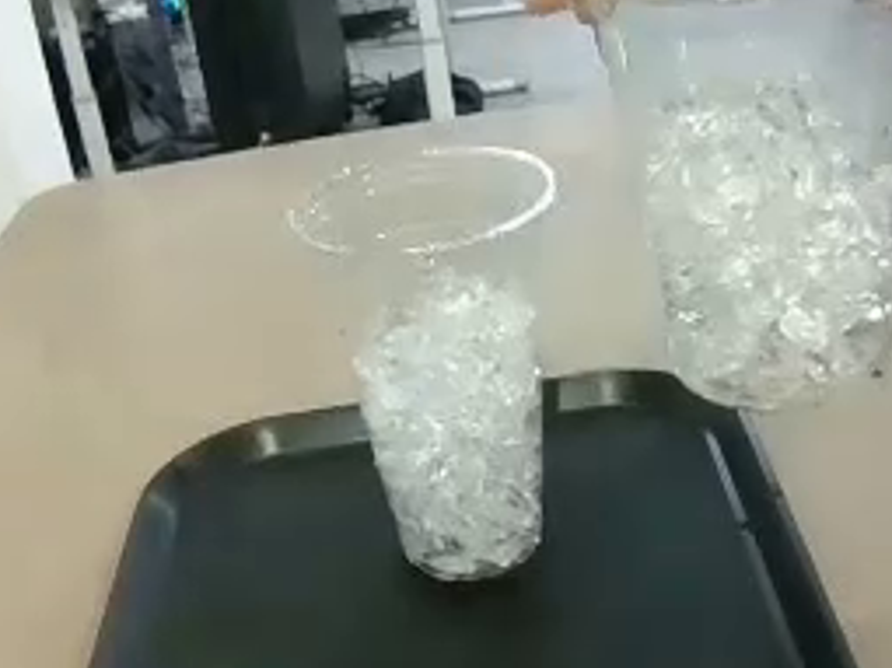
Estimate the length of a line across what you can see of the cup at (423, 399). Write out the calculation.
Actual size ≈ 15.4 cm
Endpoints: (423, 148), (423, 568)
Size in the image = 568 - 148 = 420 px
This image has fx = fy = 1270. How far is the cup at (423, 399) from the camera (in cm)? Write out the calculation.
Depth = focal length · actual size / size in the image = 1270 · 15.4 / 420 = 46.6 cm
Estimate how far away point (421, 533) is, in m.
0.457
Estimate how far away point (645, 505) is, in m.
0.490
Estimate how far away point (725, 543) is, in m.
0.463
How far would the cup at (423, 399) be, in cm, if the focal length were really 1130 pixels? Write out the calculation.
Depth = focal length · actual size / size in the image = 1130 · 15.4 / 420 = 41.4 cm
